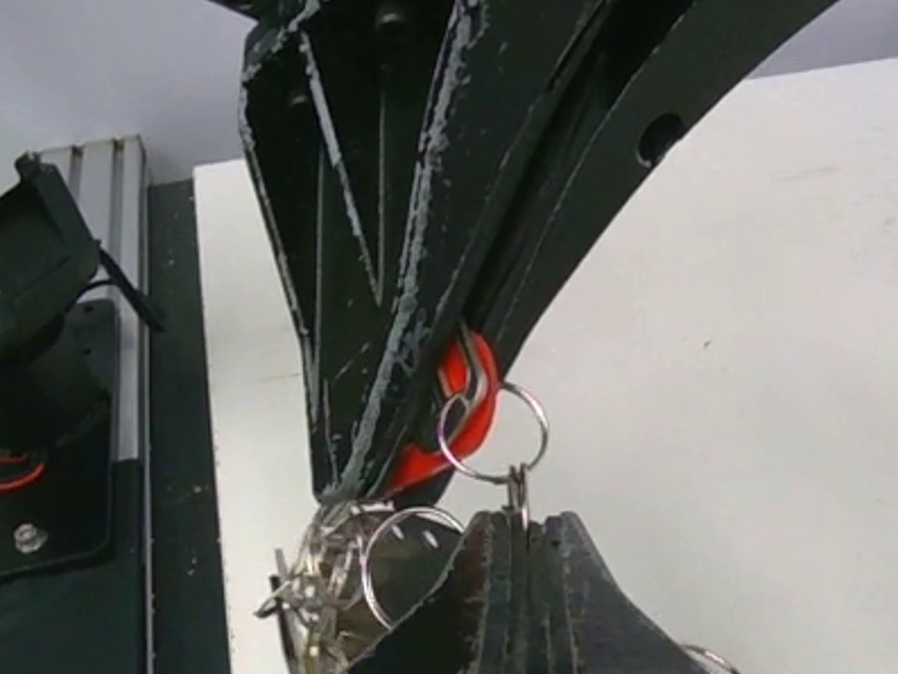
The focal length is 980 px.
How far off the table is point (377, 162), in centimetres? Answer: 27
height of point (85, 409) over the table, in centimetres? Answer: 2
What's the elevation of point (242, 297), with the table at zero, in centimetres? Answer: 0
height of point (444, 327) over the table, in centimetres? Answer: 26
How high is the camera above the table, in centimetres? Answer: 36
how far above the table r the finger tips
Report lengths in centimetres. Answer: 24
